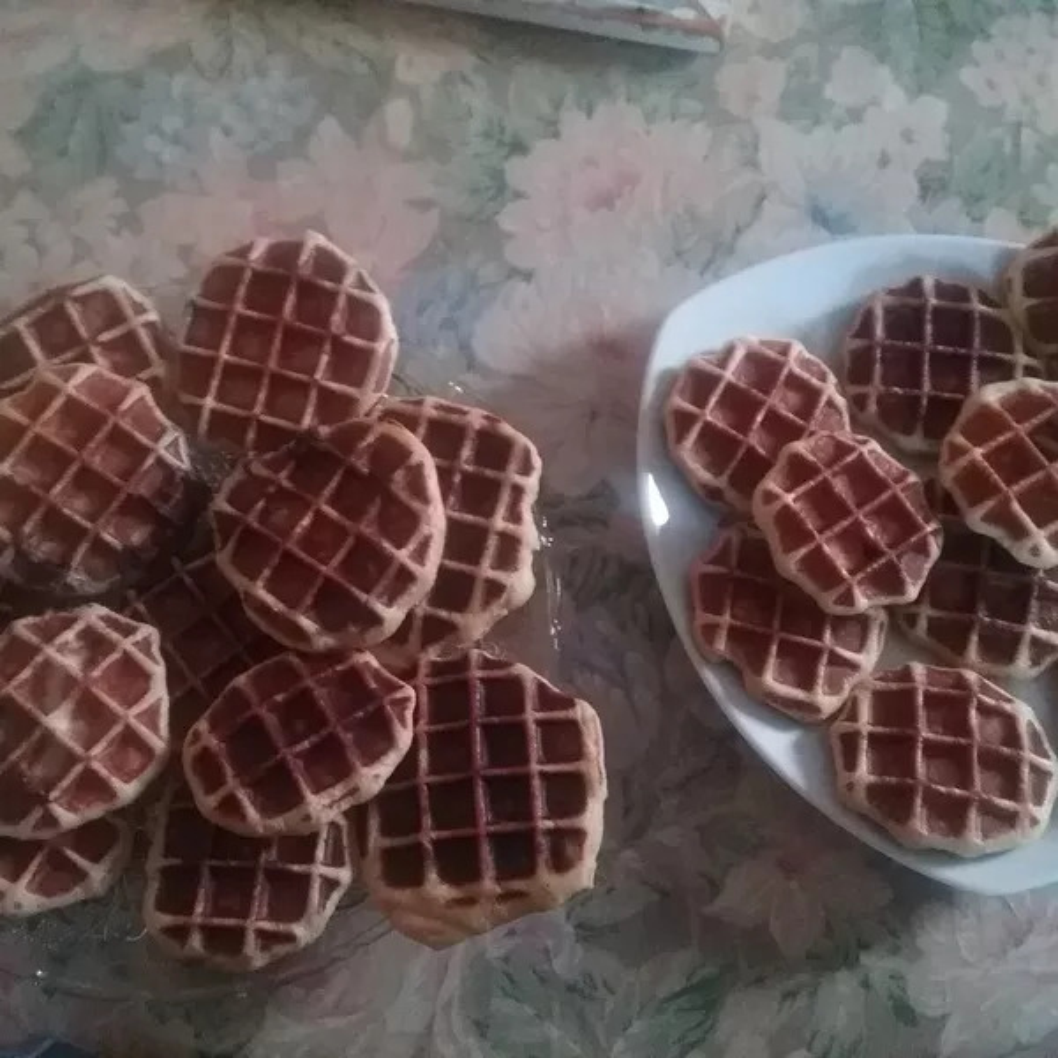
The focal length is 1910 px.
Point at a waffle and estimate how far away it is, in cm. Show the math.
Position in the image: (485, 803)
Edge pixels: (425, 940), (538, 676)
Size in pixels = √((538 - 425)² + (940 - 676)²) = 287 px
Physical size ≈ 9.2 cm
Depth = focal length × physical size / size in pixels = 1910 × 9.2 / 287 = 61.2 cm
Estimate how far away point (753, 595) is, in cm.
65.1
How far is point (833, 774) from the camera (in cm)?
64.2
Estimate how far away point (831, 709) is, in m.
0.643
